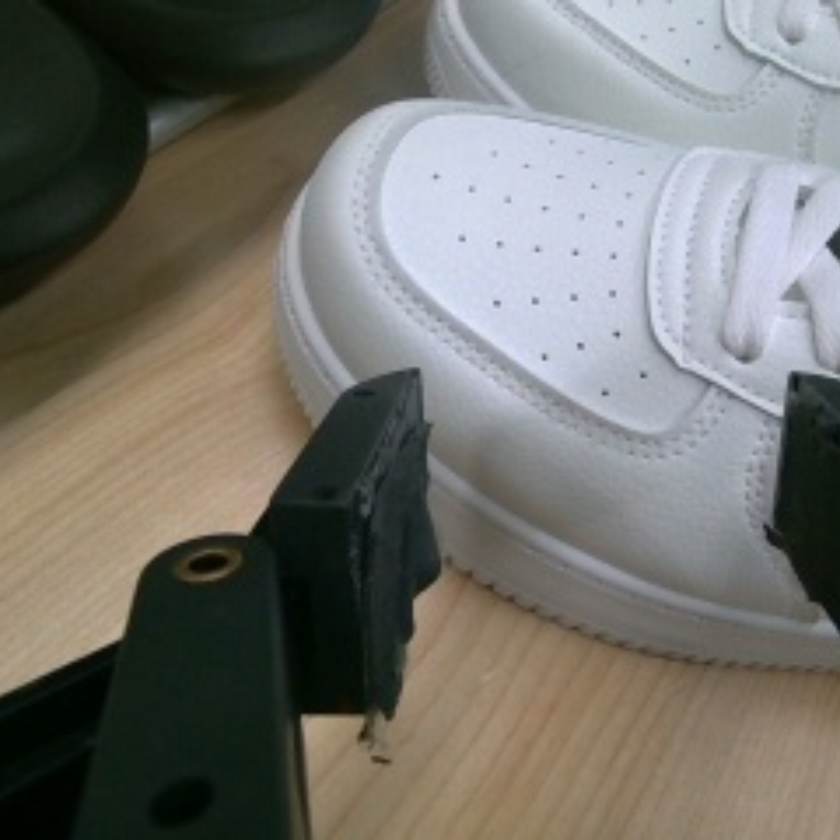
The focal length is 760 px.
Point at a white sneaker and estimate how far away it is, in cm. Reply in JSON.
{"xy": [547, 257], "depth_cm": 14.0}
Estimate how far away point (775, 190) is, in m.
0.137
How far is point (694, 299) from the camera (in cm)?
13.2
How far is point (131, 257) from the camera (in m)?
0.187
